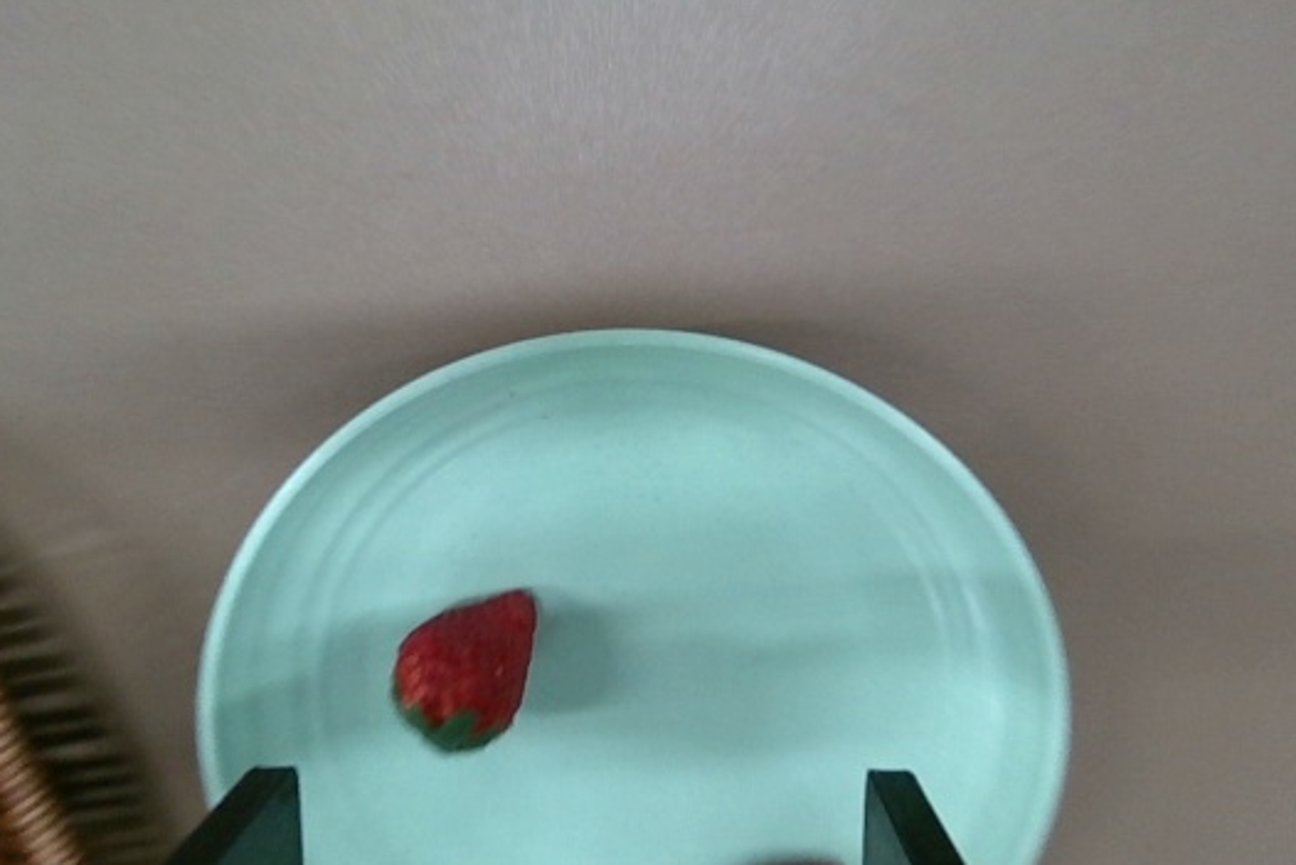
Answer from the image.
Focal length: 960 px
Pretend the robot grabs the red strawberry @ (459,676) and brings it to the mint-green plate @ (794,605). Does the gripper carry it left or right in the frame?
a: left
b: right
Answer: b
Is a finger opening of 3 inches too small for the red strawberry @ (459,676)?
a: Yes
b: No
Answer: b
